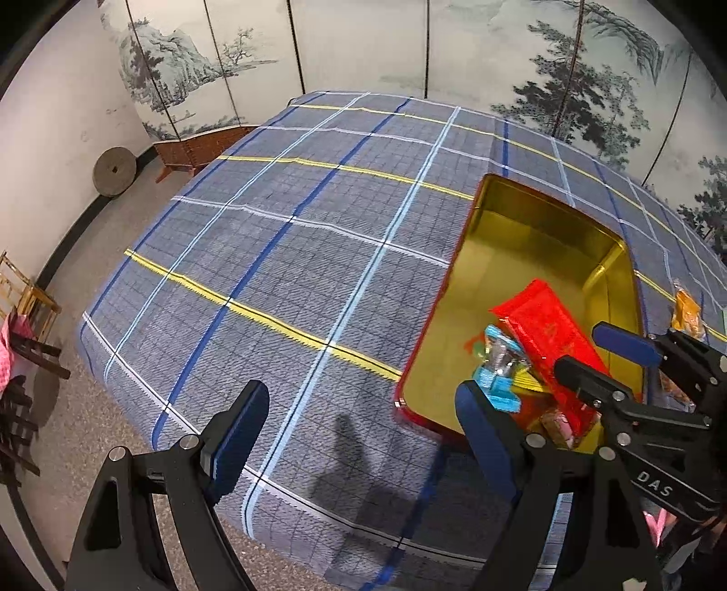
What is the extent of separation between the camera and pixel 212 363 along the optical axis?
200mm

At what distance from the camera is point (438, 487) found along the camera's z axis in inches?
5.86

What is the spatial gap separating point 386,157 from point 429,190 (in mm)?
88

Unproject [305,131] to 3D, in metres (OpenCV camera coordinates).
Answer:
(-0.096, -0.295, 0.392)

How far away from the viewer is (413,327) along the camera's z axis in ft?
0.68

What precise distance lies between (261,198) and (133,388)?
252 mm

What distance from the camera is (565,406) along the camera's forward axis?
0.14m

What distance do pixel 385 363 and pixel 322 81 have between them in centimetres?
115.3

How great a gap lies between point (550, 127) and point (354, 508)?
1133mm

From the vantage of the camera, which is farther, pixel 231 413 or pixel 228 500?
pixel 228 500

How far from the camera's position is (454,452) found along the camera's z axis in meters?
0.16

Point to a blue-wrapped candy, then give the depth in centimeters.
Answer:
(497, 363), 16.4 centimeters

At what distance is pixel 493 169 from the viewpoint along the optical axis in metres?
0.32

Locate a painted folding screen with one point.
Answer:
(408,54)

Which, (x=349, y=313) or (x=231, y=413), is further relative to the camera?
(x=349, y=313)

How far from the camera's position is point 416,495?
0.15 metres

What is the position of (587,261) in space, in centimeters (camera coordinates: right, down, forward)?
(24.6, -5.2, 23.0)

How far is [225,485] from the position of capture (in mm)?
65

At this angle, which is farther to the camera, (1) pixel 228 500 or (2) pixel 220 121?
(2) pixel 220 121
